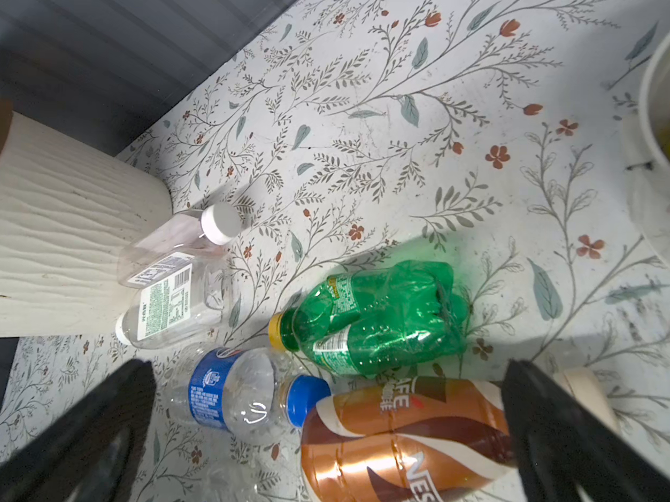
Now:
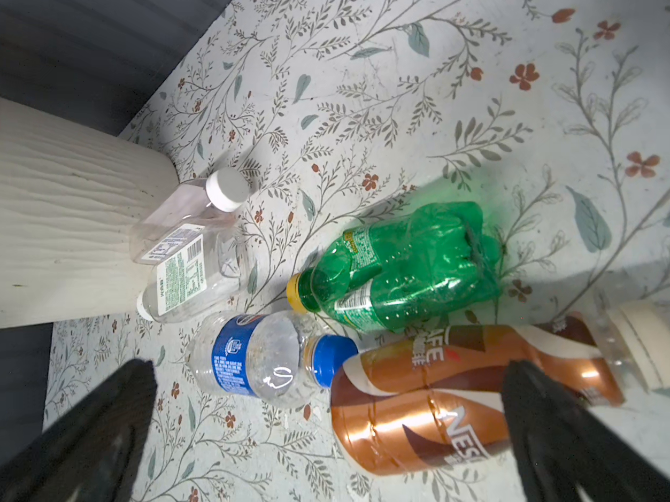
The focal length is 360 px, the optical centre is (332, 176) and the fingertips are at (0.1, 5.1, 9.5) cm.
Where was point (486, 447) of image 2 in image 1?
[440, 493]
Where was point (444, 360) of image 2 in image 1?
[409, 407]
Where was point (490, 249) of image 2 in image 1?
[458, 308]
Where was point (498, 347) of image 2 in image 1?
[457, 399]
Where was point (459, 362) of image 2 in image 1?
[422, 410]
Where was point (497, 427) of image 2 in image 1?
[451, 475]
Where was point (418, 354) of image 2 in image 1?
[387, 400]
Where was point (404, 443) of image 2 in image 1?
[367, 485]
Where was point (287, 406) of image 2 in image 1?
[257, 444]
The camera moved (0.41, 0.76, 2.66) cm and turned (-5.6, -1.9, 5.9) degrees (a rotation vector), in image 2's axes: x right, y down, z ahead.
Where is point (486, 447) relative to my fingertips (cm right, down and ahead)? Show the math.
In image 1: (440, 493)
Lens distortion: small, but non-square pixels can throw off triangulation
Depth ≈ 16.5 cm
Right of the camera ≈ 7.1 cm
Down from the camera ≈ 11.7 cm
From the fingertips = (right, down, depth) - fingertips = (7.1, 11.7, 16.5) - (0.1, 5.1, 9.5) = (7.0, 6.6, 7.0) cm
Between the fingers? no
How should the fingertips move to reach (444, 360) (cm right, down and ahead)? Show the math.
In image 1: (409, 407)
Lens distortion: small
Corrected for the turn = (409, 407) rotated by (5.6, 1.9, -5.9) degrees = (438, 353)
Shift in y = 353 - 360 = -7 px, too small to triangulate
Depth ≈ 18.0 cm
Right of the camera ≈ 5.6 cm
Down from the camera ≈ 8.6 cm
From the fingertips = (right, down, depth) - fingertips = (5.6, 8.6, 18.0) - (0.1, 5.1, 9.5) = (5.5, 3.5, 8.5) cm
Between the fingers? no
